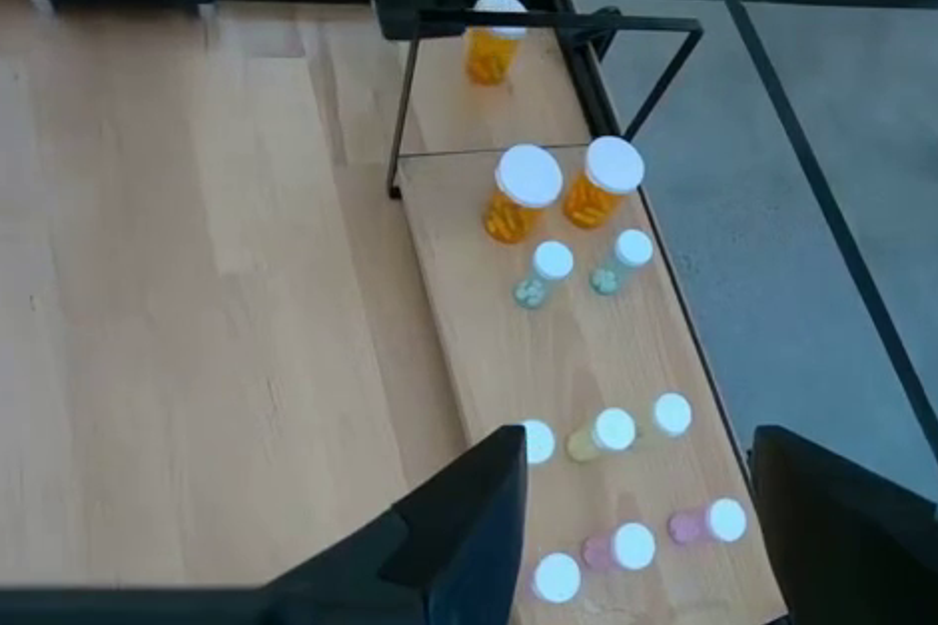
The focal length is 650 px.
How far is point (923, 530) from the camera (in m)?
0.069
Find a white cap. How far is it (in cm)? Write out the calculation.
Location: (529, 178)
Edges: (505, 152), (553, 200)
Size in the image = √((553 - 505)² + (200 - 152)²) = 68 px
Physical size ≈ 4.6 cm
Distance from the camera = focal length · physical size / size in the image = 650 · 4.6 / 68 = 44.0 cm
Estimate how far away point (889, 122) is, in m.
2.292
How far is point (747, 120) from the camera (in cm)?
204.0
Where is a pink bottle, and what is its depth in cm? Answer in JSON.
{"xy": [717, 522], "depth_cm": 40.4}
